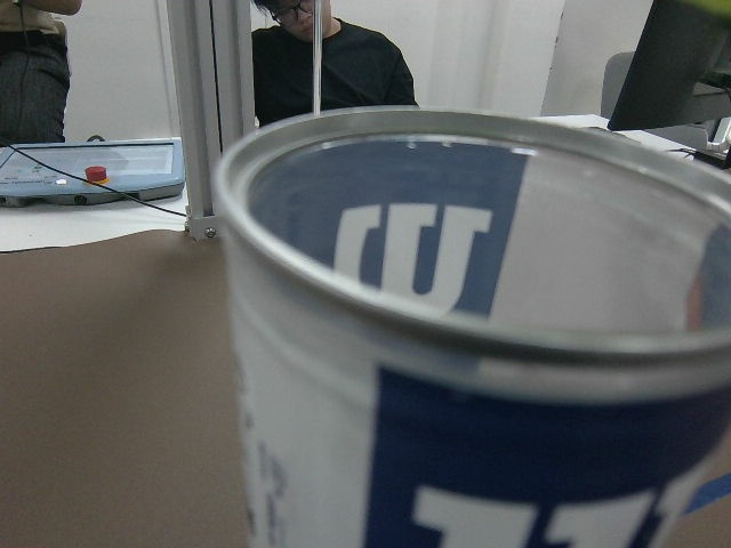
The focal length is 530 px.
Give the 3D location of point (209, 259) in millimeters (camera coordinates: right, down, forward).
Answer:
(-140, -15, 474)

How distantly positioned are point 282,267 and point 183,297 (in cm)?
36.6

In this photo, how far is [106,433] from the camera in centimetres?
30.1

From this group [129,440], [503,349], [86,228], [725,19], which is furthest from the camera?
[725,19]

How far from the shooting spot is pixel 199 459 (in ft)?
0.948

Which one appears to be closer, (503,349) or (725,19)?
(503,349)

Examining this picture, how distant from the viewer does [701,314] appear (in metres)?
0.126

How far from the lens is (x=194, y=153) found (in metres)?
0.460

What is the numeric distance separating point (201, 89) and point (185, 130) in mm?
37

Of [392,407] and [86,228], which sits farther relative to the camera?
[86,228]

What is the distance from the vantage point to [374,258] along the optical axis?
0.499 feet

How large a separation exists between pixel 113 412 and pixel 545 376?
12.02 inches

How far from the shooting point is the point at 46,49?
4.169ft

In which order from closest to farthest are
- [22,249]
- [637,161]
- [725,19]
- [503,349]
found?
[503,349] → [637,161] → [22,249] → [725,19]

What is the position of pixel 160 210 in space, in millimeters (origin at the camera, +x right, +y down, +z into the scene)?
(-307, -98, 794)

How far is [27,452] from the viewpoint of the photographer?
287 millimetres

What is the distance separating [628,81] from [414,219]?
811mm

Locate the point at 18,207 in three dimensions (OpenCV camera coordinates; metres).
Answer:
(-0.508, -0.101, 0.774)

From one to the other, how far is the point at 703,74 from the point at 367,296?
3.491 ft

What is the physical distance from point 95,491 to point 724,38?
108.7 cm

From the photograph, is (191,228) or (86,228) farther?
(86,228)

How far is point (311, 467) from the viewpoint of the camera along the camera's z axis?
91mm

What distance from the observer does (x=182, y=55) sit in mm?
418
